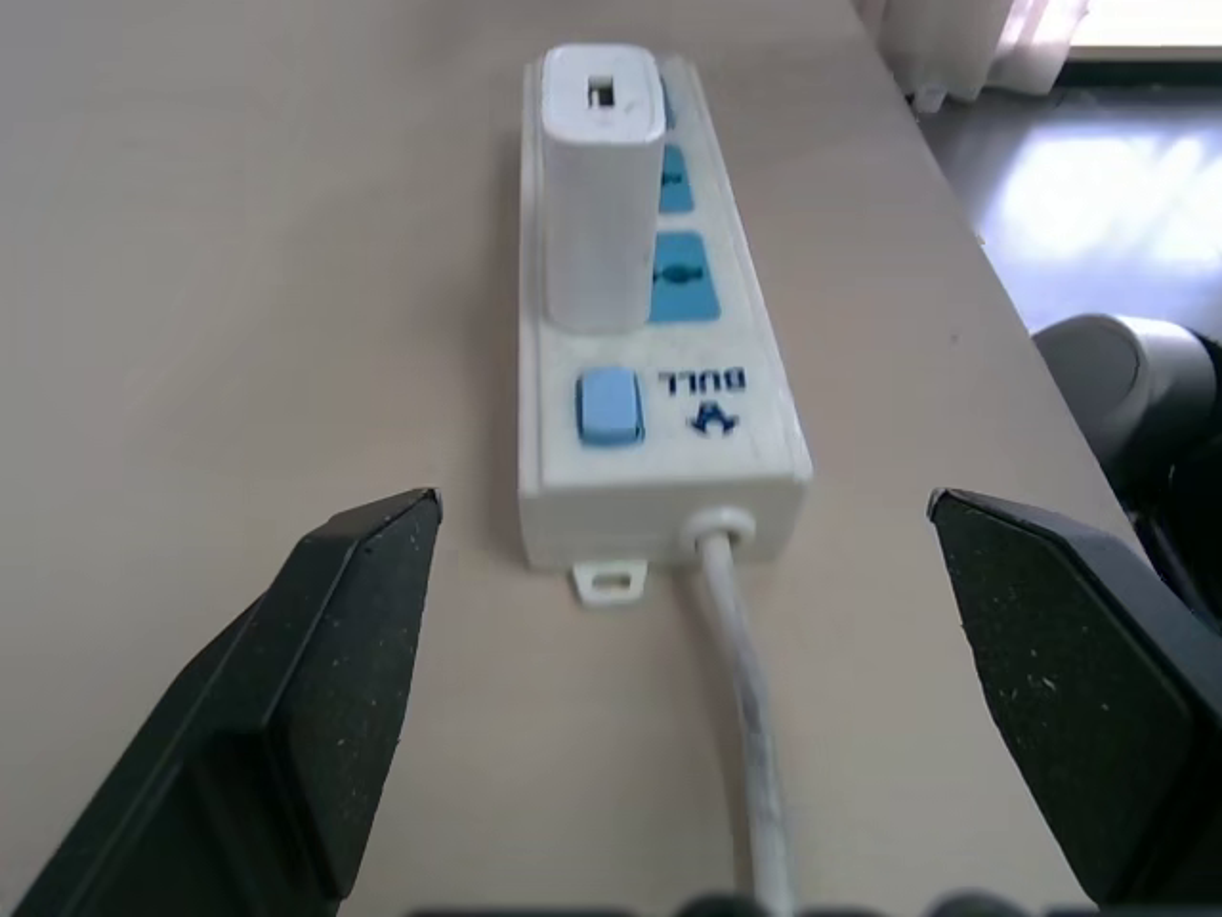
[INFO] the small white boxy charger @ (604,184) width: 2 centimetres
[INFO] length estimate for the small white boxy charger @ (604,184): 6 centimetres
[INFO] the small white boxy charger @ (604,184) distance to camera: 14 centimetres
